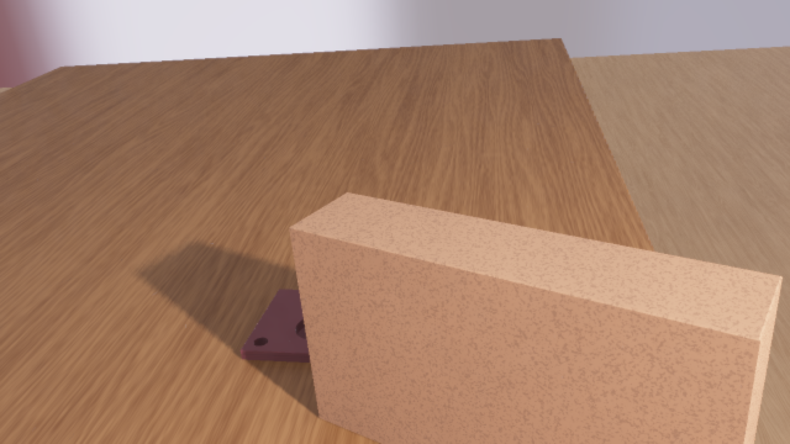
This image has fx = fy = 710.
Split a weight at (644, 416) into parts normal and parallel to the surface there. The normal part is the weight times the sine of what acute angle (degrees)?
0
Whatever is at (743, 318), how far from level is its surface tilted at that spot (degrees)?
0
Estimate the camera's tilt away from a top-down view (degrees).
65
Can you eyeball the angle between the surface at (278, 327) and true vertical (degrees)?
90
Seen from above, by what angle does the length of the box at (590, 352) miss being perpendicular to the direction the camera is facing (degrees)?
34
